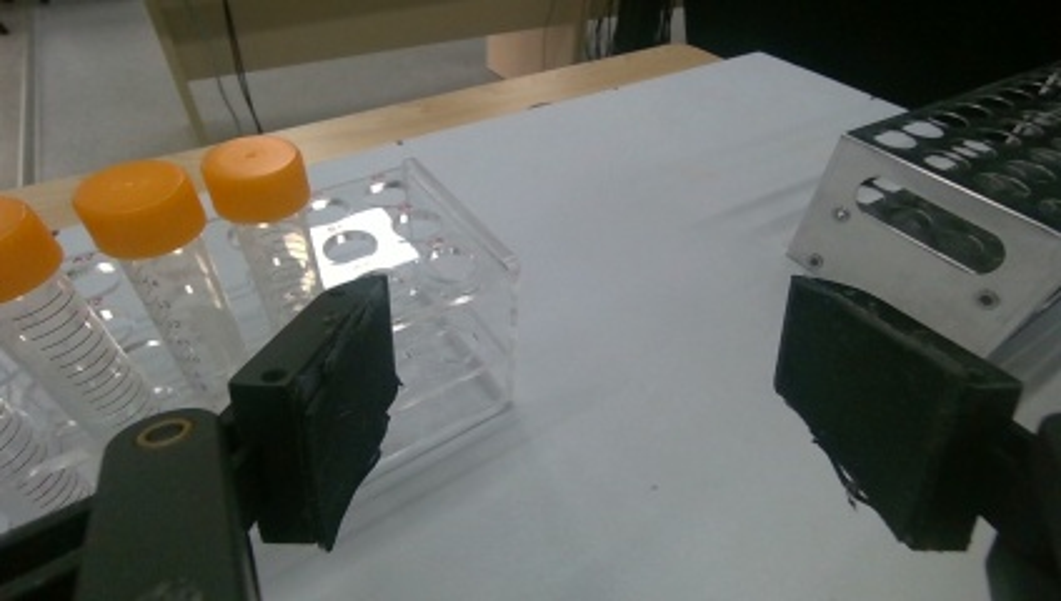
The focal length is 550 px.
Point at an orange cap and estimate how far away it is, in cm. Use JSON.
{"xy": [138, 206], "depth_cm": 10.5}
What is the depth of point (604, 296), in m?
0.272
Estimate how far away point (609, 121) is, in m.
0.417
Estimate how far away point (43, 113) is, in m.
1.819
